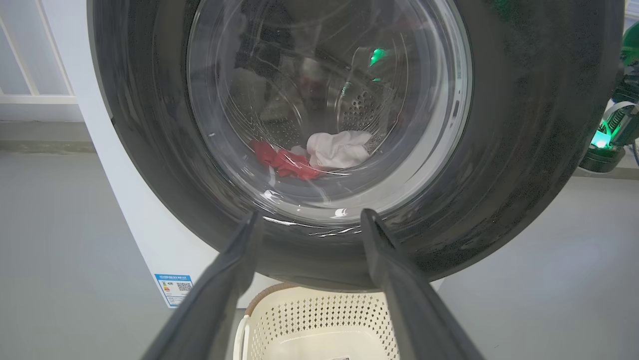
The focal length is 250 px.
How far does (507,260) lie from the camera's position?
2.223 feet

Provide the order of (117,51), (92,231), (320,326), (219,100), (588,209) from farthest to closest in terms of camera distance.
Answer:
1. (588,209)
2. (92,231)
3. (320,326)
4. (219,100)
5. (117,51)

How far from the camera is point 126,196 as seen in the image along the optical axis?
33.2 centimetres

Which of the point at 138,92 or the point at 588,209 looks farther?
the point at 588,209

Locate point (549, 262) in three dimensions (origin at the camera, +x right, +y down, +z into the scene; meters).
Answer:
(0.672, 0.252, 0.678)

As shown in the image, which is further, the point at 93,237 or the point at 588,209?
the point at 588,209

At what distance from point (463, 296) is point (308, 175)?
0.490 meters

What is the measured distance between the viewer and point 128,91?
0.241 meters

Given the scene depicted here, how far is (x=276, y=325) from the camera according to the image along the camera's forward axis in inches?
17.55

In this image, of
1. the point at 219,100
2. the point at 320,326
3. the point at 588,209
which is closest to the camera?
the point at 219,100

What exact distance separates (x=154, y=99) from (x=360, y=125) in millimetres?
270

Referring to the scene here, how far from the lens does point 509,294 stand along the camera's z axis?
57.9 centimetres

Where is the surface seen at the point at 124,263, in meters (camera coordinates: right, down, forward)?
(-0.463, 0.210, 0.566)

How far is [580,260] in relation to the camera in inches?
27.18

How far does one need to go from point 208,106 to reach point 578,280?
3.214 ft

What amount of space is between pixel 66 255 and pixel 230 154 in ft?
1.984

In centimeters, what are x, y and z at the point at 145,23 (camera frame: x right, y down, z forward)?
(-16.4, -14.4, 22.1)

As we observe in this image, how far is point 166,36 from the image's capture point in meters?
0.237

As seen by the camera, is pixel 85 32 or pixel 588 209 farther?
pixel 588 209

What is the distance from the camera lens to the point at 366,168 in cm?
38.6

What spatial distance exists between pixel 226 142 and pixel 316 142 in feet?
0.456

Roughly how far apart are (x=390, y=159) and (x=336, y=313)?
1.063 feet

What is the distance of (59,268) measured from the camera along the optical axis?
542mm
